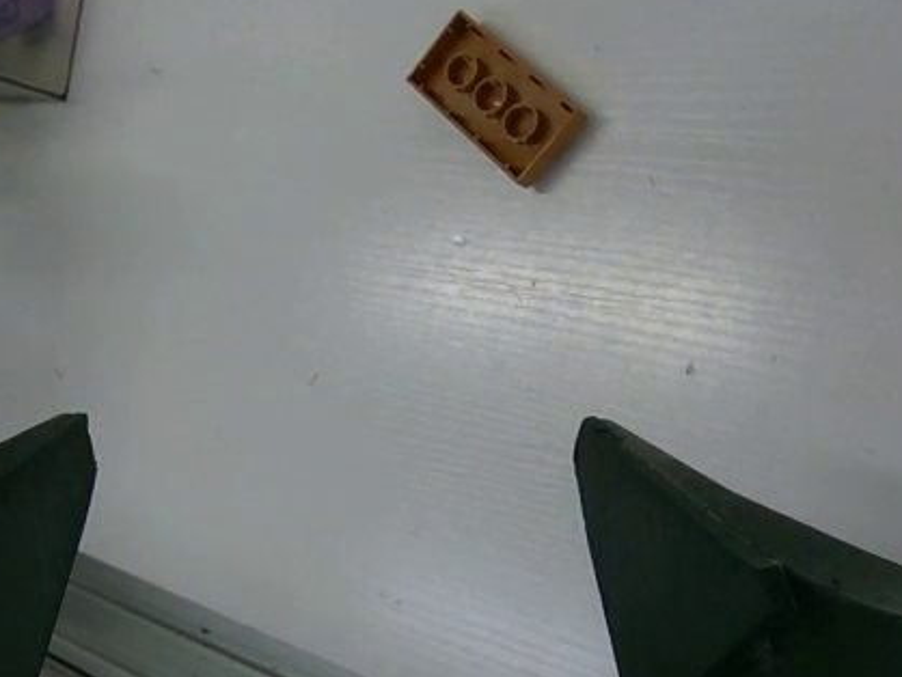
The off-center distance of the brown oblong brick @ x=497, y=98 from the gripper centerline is 5.2 centimetres to the right.
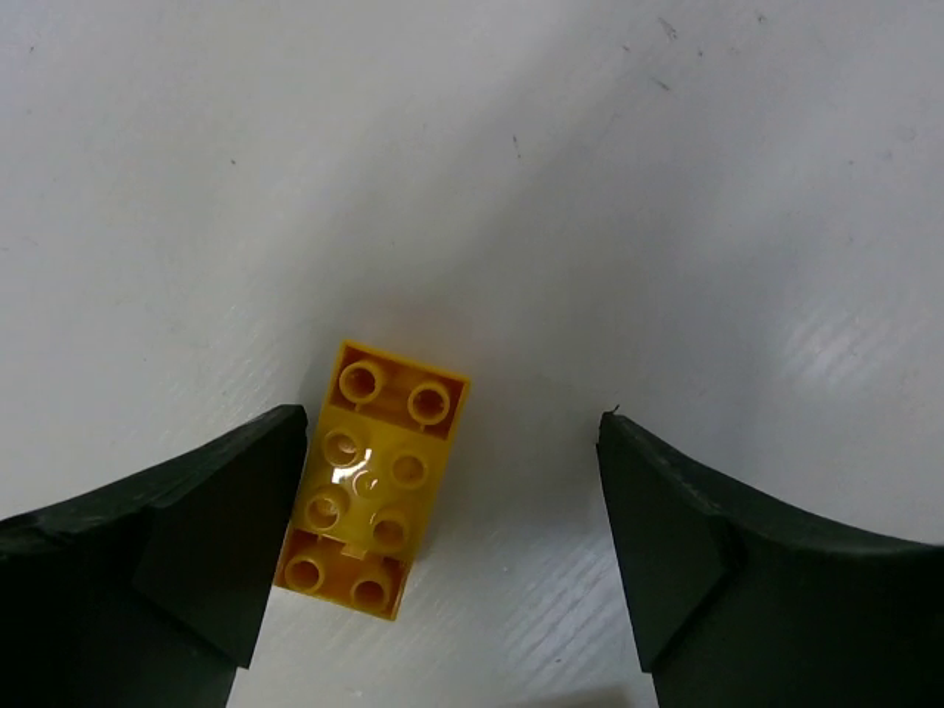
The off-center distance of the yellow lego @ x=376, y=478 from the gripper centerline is 1.6 centimetres to the left.
